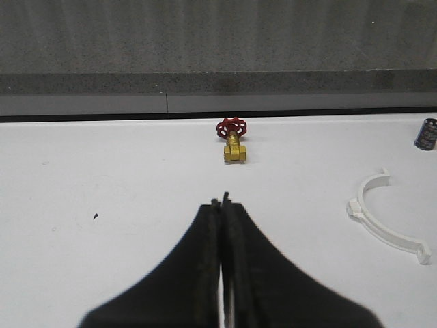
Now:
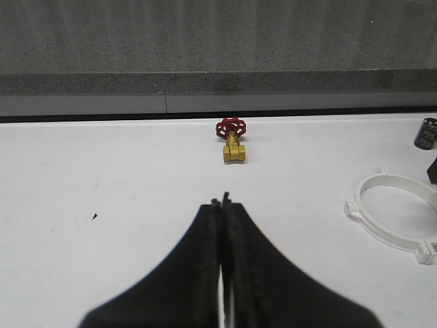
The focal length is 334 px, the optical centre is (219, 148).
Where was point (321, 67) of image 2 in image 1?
[322, 67]
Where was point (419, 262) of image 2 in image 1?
[421, 263]
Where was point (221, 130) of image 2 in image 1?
[222, 130]
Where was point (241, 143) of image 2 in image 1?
[242, 143]
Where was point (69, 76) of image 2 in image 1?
[70, 76]
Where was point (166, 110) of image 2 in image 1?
[167, 110]
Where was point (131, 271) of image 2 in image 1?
[132, 271]
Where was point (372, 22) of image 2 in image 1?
[373, 22]
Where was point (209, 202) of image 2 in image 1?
[209, 202]
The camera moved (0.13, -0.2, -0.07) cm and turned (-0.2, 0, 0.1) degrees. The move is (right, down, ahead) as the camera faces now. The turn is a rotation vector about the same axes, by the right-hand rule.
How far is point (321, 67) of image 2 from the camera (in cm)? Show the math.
Same point in image 1: (322, 67)
Lens distortion: small
With the camera's turn undone = (322, 67) rotated by (0.2, 0, -0.1) degrees = (322, 66)
Parallax in x = 322 − 321 = 1 px, too small to triangulate
Depth by eye ≈ 57.7 cm
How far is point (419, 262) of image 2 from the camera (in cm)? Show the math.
Same point in image 1: (421, 263)
Lens distortion: small
With the camera's turn undone = (421, 263) rotated by (0.2, 0, -0.1) degrees = (421, 261)
Parallax in x = 421 − 419 = 2 px, too small to triangulate
Depth by eye ≈ 39.2 cm
